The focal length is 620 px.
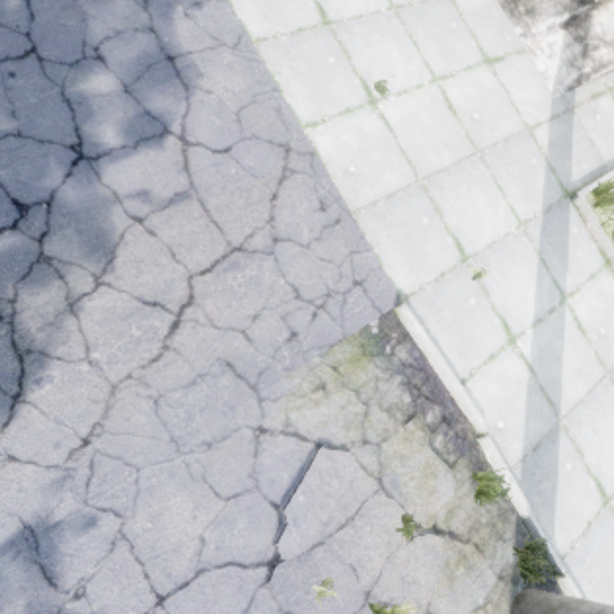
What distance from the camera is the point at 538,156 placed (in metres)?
7.40

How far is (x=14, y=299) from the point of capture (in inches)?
193

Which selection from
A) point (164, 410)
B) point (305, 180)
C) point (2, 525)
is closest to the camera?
point (2, 525)

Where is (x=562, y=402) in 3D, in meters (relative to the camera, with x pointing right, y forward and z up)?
(2.81, 6.61, -1.03)

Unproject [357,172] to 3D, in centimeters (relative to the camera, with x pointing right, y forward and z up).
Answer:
(55, 630, 140)

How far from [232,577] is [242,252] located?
2577mm

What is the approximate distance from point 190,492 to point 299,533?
0.93 m

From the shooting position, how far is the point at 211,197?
18.5ft

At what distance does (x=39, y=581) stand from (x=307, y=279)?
9.65 ft

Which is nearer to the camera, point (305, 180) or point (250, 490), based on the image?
point (250, 490)

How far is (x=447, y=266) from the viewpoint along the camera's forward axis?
6.46 m

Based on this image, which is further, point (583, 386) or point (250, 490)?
point (583, 386)

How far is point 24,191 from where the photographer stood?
16.7ft

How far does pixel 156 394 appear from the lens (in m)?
5.12

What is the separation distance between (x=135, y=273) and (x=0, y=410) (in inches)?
51.9

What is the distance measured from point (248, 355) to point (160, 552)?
1.56m

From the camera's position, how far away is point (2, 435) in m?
4.70

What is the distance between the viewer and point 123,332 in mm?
5128

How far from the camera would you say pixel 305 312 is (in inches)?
225

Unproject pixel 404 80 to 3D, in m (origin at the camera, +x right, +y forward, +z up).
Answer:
(1.13, 6.84, 2.60)

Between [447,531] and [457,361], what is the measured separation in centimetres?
156

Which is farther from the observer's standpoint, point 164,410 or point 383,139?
point 383,139

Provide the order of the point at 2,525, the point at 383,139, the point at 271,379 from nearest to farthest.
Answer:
the point at 2,525
the point at 271,379
the point at 383,139
